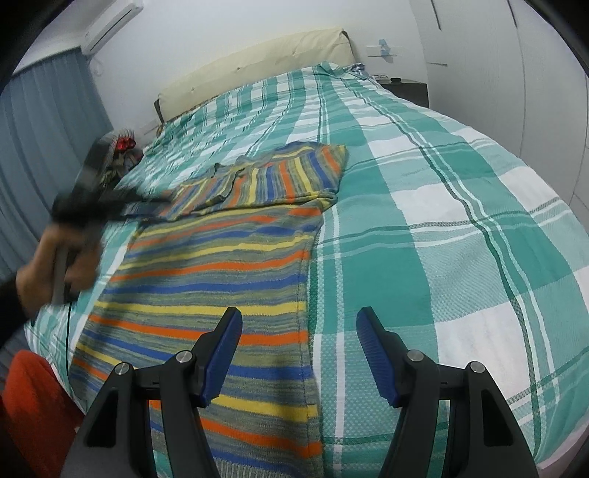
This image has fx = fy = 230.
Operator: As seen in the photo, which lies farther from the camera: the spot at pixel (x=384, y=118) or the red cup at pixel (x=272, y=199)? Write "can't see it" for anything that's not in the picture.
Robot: can't see it
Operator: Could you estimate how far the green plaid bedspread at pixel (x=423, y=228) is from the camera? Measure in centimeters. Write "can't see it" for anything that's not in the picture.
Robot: 20.9
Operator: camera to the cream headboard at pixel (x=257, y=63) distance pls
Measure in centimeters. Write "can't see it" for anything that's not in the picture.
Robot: 122.1
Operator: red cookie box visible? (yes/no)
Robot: No.
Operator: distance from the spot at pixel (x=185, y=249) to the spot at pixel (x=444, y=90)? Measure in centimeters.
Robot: 197.4
